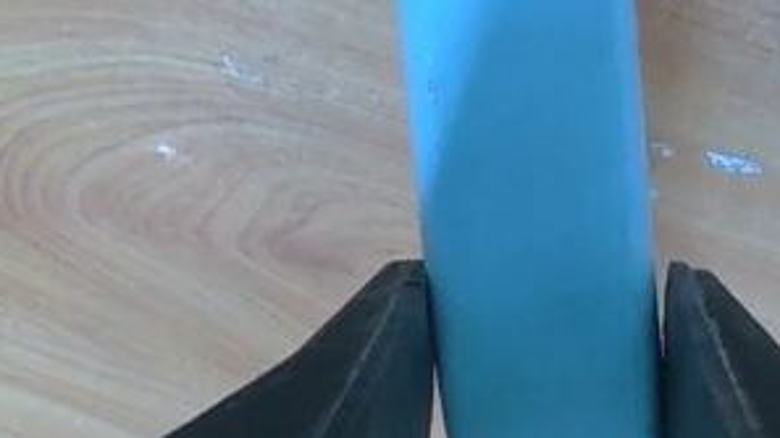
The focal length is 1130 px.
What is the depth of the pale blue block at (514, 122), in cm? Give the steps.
True size ~ 2.7 cm
Edge pixels: (411, 132), (639, 112)
Size in pixels = sqrt((639 - 411)**2 + (132 - 112)**2) = 229 px
Depth = focal length * true size / size in pixels = 1130 * 2.7 / 229 = 13.3 cm
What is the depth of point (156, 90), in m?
0.179
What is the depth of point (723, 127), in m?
0.177
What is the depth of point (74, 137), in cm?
18.3
